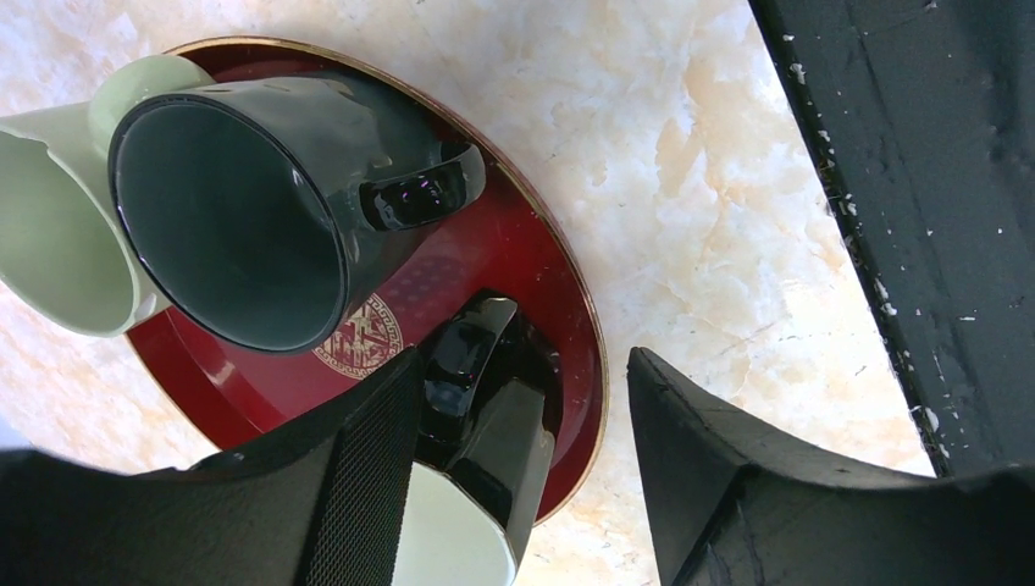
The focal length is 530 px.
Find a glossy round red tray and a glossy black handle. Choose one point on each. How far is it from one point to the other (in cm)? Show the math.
Glossy round red tray: at (238, 390), depth ≈ 35.9 cm
Glossy black handle: at (408, 202), depth ≈ 15.4 cm
Difference across the image ≈ 18.7 cm
Depth difference = 35.9 − 15.4 = 20.5 cm
Distance = √(difference across the image² + depth difference²) = √(18.7² + 20.5²) = 27.7 cm
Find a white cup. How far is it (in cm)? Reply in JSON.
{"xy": [73, 274], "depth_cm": 23.0}
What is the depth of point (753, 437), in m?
0.085
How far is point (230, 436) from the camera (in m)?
0.362
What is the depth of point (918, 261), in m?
0.193
